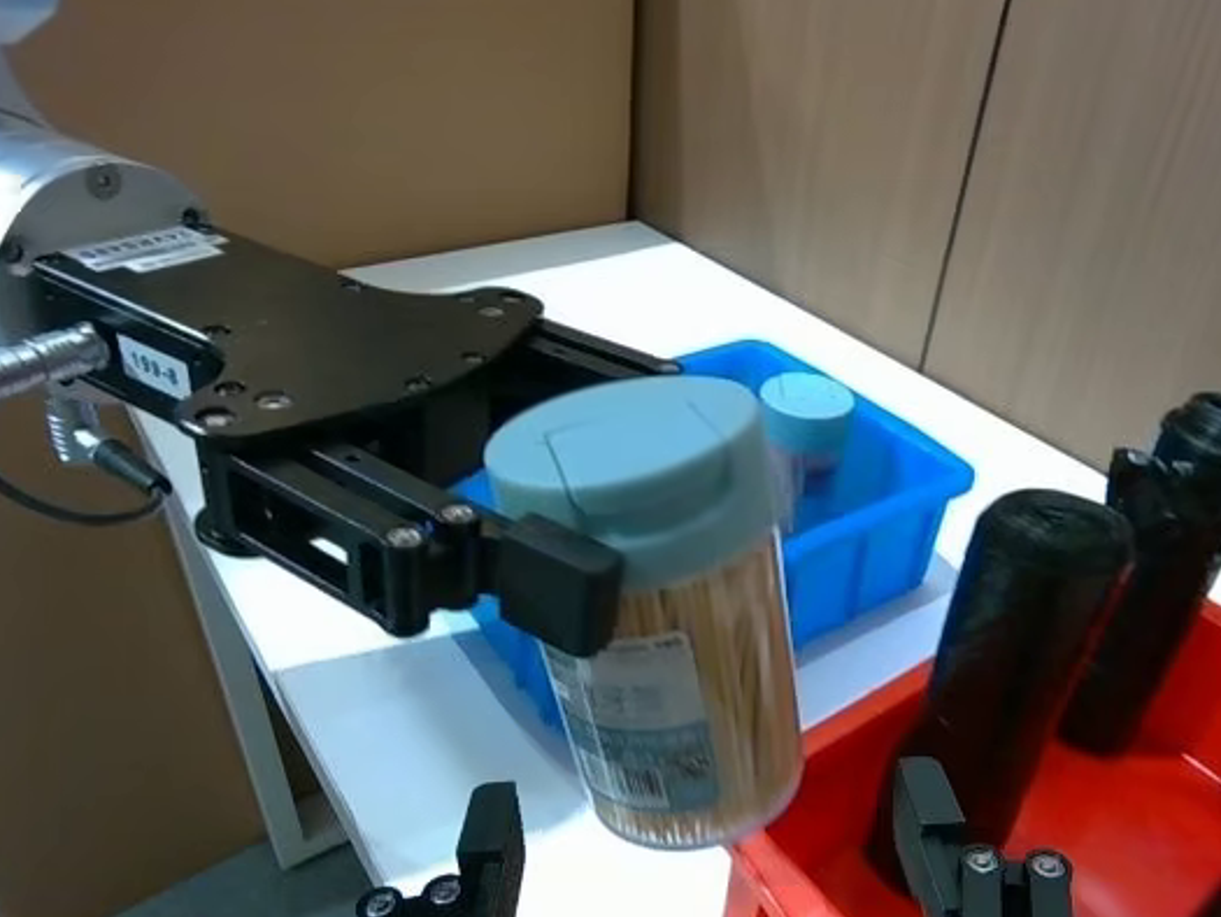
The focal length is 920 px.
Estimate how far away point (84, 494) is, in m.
0.722
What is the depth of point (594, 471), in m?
0.143
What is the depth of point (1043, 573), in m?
0.252
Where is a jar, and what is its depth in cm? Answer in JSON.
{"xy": [652, 464], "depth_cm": 14.2}
